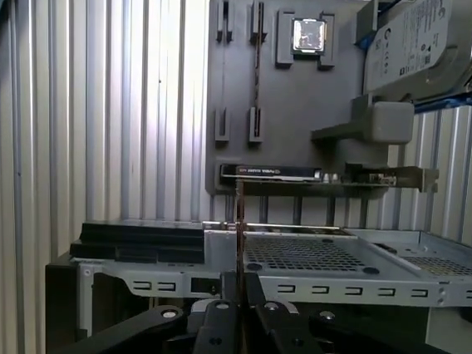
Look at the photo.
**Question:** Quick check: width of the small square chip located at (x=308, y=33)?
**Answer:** 3.4 cm

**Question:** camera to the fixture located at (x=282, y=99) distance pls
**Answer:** 35.8 cm

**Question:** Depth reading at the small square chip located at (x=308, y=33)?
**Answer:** 34.0 cm

